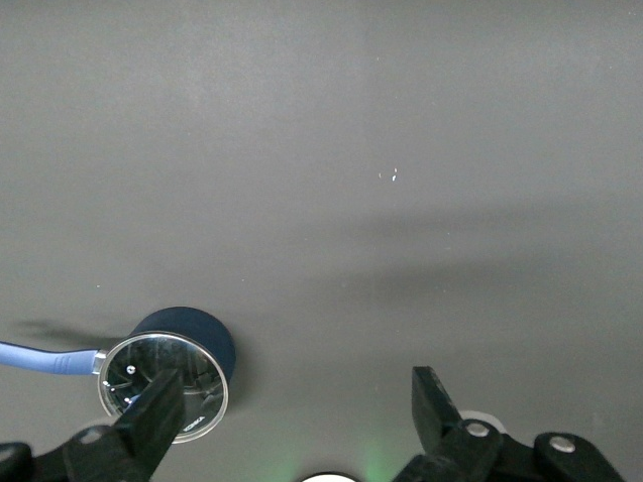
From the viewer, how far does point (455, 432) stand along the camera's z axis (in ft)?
0.348

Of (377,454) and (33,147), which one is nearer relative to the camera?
(33,147)

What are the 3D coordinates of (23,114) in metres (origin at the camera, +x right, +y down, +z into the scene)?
(-0.380, -0.162, 0.500)

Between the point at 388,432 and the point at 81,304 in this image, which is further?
the point at 388,432

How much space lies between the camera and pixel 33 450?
2.128 feet

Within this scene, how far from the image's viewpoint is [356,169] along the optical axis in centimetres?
51.9

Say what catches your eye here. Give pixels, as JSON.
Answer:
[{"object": "glass lid", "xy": [192, 366]}]

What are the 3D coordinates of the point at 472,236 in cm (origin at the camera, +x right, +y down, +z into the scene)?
(21.2, -0.6, 54.5)

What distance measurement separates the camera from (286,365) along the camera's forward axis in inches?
23.81

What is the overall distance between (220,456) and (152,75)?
1.963 ft

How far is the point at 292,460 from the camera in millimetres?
658

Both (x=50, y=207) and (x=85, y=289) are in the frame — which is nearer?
(x=50, y=207)

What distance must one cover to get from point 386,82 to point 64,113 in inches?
16.19

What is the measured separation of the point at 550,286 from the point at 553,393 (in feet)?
0.623

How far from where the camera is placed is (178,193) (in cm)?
52.9

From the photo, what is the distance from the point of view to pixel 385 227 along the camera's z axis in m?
0.541

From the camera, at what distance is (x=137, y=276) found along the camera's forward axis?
0.563 m

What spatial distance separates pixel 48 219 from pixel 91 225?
5.8 centimetres
